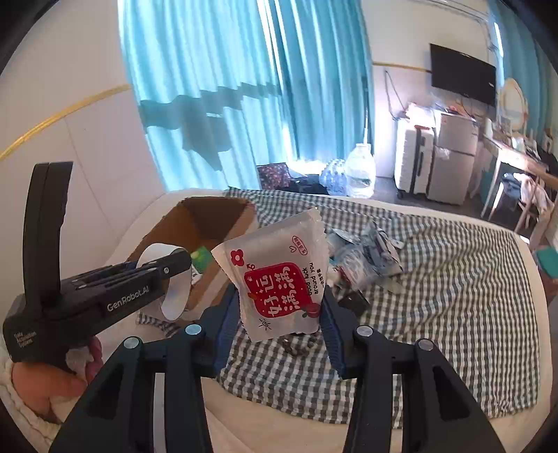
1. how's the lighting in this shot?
bright, with light coming through the curtains
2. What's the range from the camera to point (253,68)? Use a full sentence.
In this image, the depth of point (253,68) is roughly 1.411 meters.
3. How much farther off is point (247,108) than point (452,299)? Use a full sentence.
With point (452,299) set to zero depth, point (247,108) sits at 1.183 meters.
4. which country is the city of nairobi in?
nairobi is in kenya.
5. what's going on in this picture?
a black gripper holds a red and white packet over a bed with a checked cover, with an open cardboard box and some other packets lying on it.
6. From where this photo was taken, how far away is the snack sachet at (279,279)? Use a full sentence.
The distance from the camera to the snack sachet at (279,279) is 0.101 meters.
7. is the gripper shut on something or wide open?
closed on a packet
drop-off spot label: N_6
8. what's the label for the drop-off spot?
N_6
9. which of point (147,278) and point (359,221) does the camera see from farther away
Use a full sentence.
Comparing point (359,221) and point (147,278), the more distant object is point (359,221).
